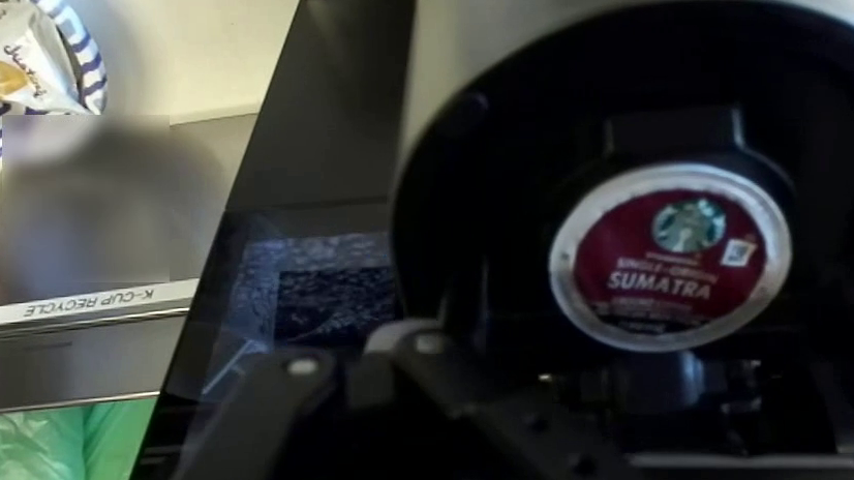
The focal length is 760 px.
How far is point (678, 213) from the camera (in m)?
0.151
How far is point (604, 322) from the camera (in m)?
0.169
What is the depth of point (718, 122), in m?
0.146
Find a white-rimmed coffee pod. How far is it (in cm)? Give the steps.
Position in the image: (671, 258)
Edge pixels: (548, 256), (791, 256)
Span in pixels = 791 - 548 = 243 px
Physical span ≈ 5.1 cm
Distance from the camera = focal length * physical span / span in pixels = 760 * 5.1 / 243 = 16.0 cm
